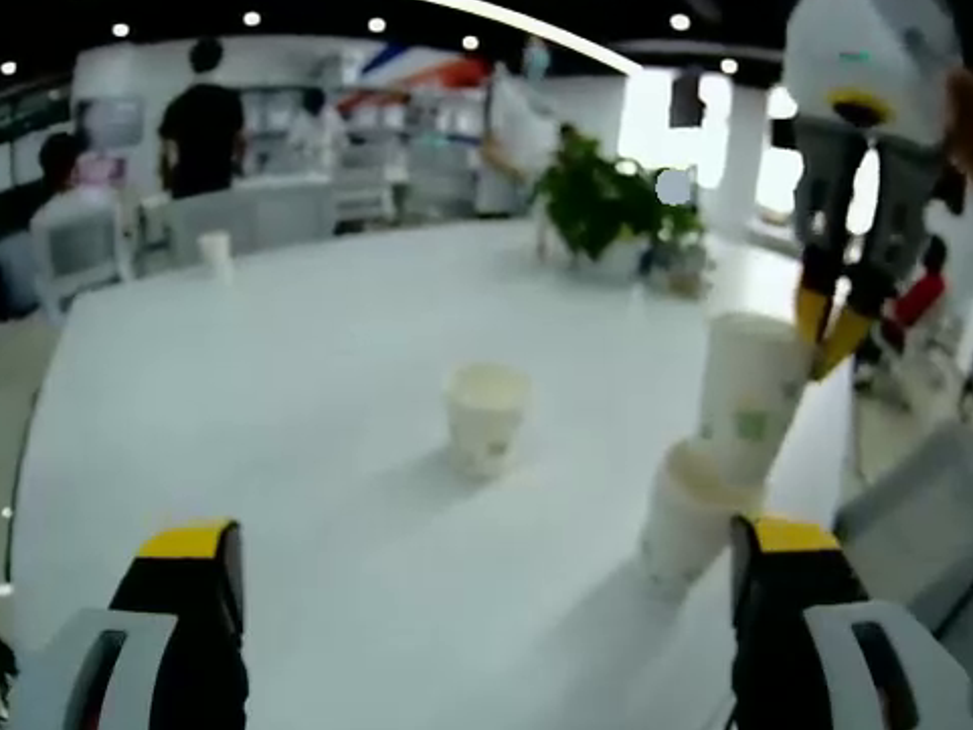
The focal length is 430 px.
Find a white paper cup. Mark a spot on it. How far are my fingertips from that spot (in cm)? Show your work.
Where the fingertips would meet: at (465, 507), depth ≈ 12.4 cm
White paper cup: at (486, 399), depth ≈ 34.1 cm
Forward = object depth - fingertip depth = 34.1 - 12.4 = 21.7 cm
Right of the fingertips ≈ 1.3 cm
Down from the fingertips ≈ -0.4 cm
Straight-line distance = √(forward² + right² + down²) = √(21.7² + 1.3² + (-0.4)²) = 21.7 cm
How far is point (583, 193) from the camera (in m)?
0.803
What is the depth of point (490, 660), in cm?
20.9
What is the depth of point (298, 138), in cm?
404.7
